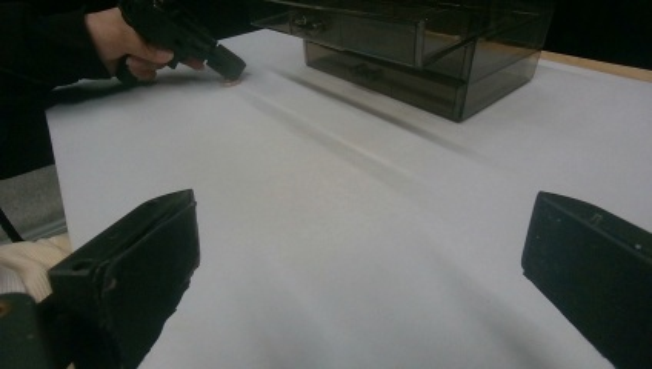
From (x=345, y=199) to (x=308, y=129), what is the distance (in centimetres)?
10.3

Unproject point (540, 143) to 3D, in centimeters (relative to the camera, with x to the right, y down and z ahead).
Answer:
(17.1, -3.2, 26.5)

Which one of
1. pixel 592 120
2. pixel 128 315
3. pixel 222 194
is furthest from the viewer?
pixel 592 120

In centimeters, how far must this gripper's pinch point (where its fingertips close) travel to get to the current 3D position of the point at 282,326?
8.4

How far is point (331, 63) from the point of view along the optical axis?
1.317 ft

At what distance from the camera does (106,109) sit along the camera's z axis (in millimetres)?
377

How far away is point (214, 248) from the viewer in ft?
0.667

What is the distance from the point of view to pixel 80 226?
22.7cm

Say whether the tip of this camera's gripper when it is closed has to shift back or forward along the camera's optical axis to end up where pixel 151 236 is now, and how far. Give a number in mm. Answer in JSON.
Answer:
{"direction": "back", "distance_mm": 45}

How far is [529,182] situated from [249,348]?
206mm

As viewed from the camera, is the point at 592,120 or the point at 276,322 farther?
the point at 592,120

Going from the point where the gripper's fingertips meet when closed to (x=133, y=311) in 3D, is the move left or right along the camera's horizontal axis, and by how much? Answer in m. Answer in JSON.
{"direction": "left", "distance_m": 0.045}

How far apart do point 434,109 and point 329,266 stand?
19.7cm

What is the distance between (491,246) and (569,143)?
0.460 ft

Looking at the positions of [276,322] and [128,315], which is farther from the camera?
[276,322]

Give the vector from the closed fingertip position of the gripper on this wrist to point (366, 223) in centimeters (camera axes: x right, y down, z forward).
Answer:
(1.7, 1.8, 9.8)

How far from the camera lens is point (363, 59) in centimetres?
35.6

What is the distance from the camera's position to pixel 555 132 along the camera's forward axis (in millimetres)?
276

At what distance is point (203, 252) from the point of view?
199 mm

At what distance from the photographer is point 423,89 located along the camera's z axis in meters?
0.311

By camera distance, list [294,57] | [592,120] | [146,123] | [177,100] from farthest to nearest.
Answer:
1. [294,57]
2. [177,100]
3. [146,123]
4. [592,120]

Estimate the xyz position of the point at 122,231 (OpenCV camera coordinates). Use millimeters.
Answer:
(-41, 9, 66)

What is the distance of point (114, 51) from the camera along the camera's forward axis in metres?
0.372

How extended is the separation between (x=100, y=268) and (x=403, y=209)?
184 millimetres

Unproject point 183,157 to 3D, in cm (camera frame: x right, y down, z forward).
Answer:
(-12.1, -2.3, 28.6)

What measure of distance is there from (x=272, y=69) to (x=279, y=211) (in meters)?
0.275

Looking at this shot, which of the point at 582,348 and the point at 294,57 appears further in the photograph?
the point at 294,57
